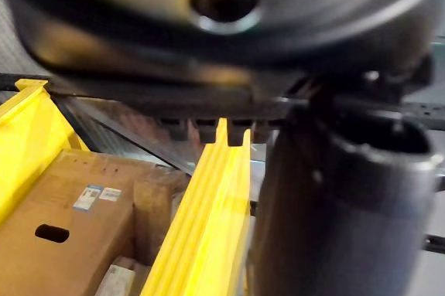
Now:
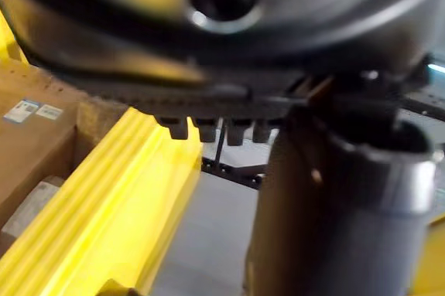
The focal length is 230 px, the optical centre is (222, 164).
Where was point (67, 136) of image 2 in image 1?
[128, 215]
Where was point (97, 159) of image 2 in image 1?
[165, 266]
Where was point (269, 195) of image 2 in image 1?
on the gripper
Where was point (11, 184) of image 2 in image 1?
[88, 273]
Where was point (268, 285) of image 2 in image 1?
on the gripper
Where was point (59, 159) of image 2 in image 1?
[123, 238]
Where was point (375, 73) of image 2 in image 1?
on the gripper
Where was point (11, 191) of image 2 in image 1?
[88, 280]
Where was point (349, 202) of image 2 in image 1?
on the gripper
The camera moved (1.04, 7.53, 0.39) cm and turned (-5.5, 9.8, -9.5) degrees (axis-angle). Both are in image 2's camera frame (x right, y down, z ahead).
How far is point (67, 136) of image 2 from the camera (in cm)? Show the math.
In image 1: (128, 215)
Lens distortion: small
Without the rotation = (128, 215) rotated by (5.5, -9.8, 9.5) degrees = (74, 175)
Parallax in y = 175 - 136 = 39 px
Pixels from centre = 175 - 164 = 11 px
Depth = (focal length × move down - pixels from centre × move ahead) / parallax = (230 × 7.53 - 11 × 0.39) / 39 = (1731.9 - 4.29) / 39 = 1727.61 / 39 = 44.3 cm
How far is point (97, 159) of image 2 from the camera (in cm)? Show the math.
In image 1: (165, 266)
Lens distortion: small
Without the rotation = (165, 266) rotated by (5.5, -9.8, 9.5) degrees = (109, 232)
Parallax in y = 232 - 159 = 73 px
Pixels from centre = 232 - 164 = 68 px
Depth = (focal length × move down - pixels from centre × move ahead) / parallax = (230 × 7.53 - 68 × 0.39) / 73 = (1731.9 - 26.52) / 73 = 1705.38 / 73 = 23.4 cm
